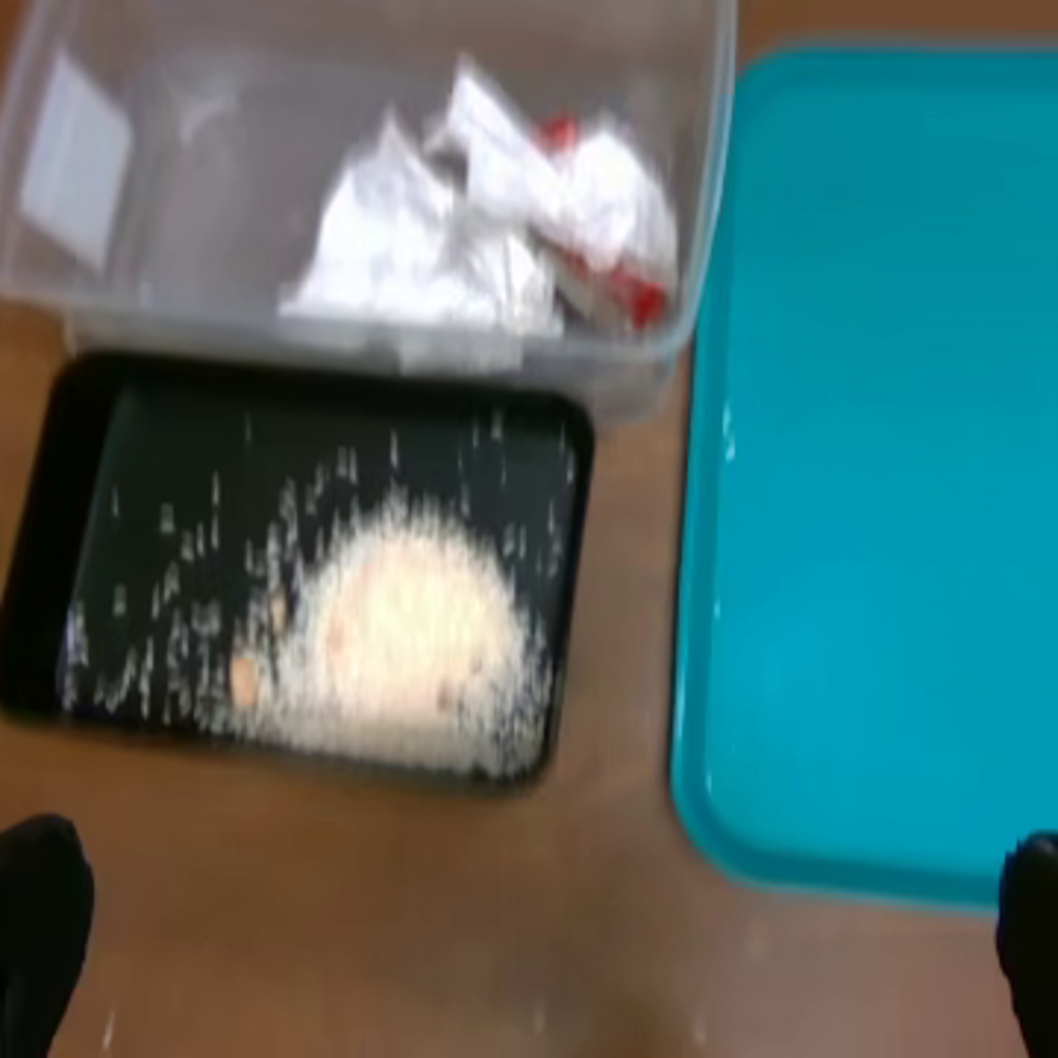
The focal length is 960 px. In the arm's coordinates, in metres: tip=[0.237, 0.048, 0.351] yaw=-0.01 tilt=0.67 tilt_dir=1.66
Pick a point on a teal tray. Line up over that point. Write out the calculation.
Teal tray: pixel (1033, 618)
Going straight down, the gripper lands at: (608, 766)
Offset right in the picture ~ 0.196 m
Offset up in the picture ~ 0.069 m
Picture right, in the arm's axes = (cos(yaw), sin(yaw)) = (cos(-0.01), sin(-0.01)) = (1.000, -0.010)
Picture up, in the arm's axes = (-sin(yaw), cos(yaw)) = (0.010, 1.000)
Move = offset right * picture right + offset up * picture up = 0.196 * (1.000, -0.010) + 0.069 * (0.010, 1.000) = (0.197, 0.067) m
Goal = tip + move = (0.237, 0.048) + (0.197, 0.067) = (0.434, 0.115) m
Length of the move = sqrt(0.197**2 + 0.067**2) = 0.208 m
Already lined up (within 0.02 m)? 0.208 >= 0.02, so no
